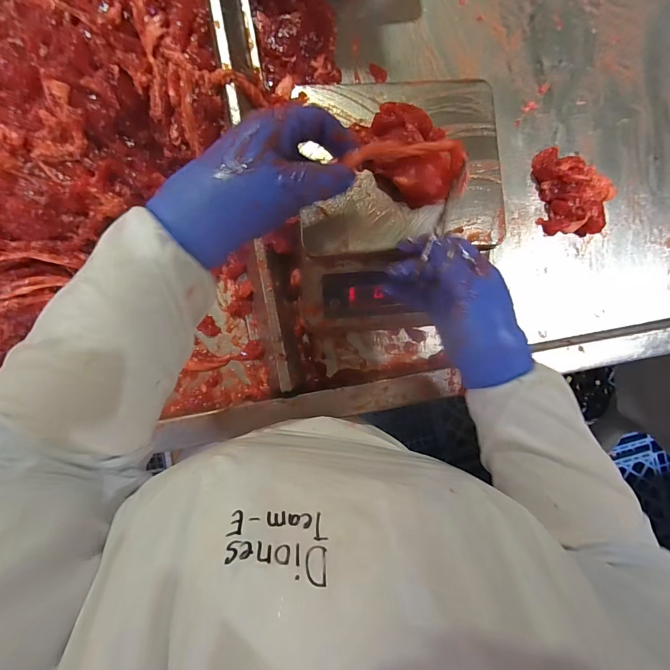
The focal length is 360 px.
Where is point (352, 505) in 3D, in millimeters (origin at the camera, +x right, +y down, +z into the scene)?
(11, 104, 221)

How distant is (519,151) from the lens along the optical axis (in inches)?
21.21

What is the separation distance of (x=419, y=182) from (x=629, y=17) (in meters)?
0.542

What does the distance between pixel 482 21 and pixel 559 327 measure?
46.9 cm

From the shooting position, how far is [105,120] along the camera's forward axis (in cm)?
44.1

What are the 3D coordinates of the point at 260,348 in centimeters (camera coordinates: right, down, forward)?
(-9.9, 1.8, 48.2)

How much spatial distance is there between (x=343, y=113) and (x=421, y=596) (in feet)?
1.390

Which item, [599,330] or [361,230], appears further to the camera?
[599,330]

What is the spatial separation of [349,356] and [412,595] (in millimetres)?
348

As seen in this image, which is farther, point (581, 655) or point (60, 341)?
point (60, 341)

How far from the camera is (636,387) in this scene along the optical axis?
892 mm

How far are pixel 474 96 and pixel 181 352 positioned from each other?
41.2cm

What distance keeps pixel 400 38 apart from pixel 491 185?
311 mm

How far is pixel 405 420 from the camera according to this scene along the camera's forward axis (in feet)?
3.827

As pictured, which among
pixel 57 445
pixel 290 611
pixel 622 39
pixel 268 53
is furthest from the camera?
pixel 622 39

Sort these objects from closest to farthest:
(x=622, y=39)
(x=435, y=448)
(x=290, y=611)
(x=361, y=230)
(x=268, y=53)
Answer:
(x=290, y=611) < (x=361, y=230) < (x=268, y=53) < (x=622, y=39) < (x=435, y=448)

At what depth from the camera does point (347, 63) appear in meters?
0.524

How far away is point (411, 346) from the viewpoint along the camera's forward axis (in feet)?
1.686

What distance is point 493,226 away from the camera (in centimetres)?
40.1

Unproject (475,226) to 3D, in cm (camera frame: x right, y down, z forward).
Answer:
(15.5, -12.0, 40.0)

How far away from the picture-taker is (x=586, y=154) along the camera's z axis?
1.779ft

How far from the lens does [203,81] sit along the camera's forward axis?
1.460 ft

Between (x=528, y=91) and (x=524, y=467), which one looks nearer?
(x=524, y=467)
